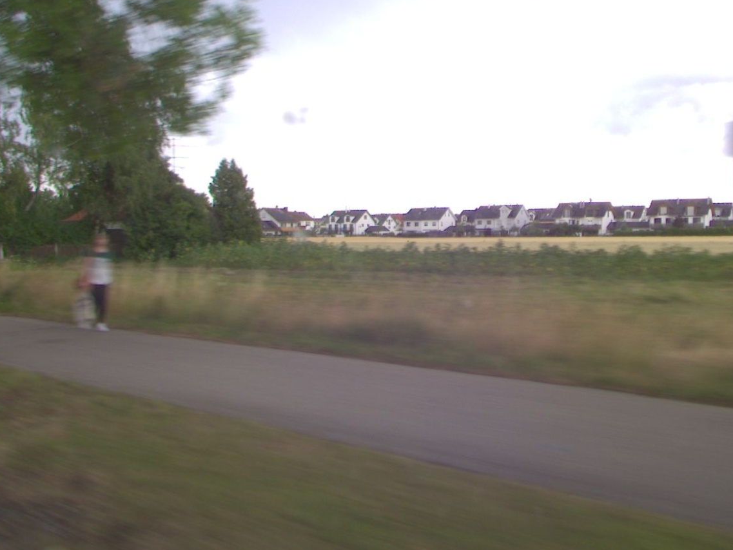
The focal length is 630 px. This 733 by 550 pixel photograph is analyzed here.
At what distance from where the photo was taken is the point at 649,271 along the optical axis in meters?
21.1

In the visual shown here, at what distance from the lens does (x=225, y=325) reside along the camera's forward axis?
37.5 feet

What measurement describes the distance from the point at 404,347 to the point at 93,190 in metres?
38.5

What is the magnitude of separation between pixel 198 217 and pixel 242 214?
15.5 feet

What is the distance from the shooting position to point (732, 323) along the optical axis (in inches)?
381

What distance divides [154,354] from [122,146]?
9.76ft

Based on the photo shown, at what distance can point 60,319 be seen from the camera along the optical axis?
14130mm

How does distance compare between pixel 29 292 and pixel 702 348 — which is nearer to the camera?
pixel 702 348

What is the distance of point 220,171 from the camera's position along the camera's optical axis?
49.8 m

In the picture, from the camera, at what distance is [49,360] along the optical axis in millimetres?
9174

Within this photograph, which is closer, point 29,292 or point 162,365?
point 162,365

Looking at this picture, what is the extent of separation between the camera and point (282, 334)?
1034 centimetres

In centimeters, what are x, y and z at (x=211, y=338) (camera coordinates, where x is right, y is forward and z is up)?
(-249, 1083, -99)

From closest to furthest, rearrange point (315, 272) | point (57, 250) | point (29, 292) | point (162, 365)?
point (162, 365), point (29, 292), point (315, 272), point (57, 250)

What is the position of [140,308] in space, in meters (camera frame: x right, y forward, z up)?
(-4.60, 13.85, -0.65)

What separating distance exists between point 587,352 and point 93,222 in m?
42.6

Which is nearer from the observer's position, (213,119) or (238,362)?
(238,362)

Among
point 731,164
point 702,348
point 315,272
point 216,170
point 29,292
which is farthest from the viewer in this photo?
point 216,170

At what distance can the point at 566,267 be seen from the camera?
25.9 metres

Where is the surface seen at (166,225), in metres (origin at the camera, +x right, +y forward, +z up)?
(-13.22, 44.58, 3.25)

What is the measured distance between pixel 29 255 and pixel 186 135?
3614 cm

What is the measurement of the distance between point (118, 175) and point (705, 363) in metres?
39.6

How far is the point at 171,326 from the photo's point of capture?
38.6ft
